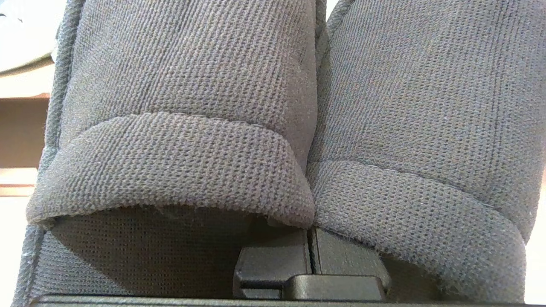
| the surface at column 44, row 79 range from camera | 719 mm |
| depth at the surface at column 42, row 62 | 769 mm |
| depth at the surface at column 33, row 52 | 760 mm |
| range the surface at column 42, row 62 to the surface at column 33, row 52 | 33 mm |
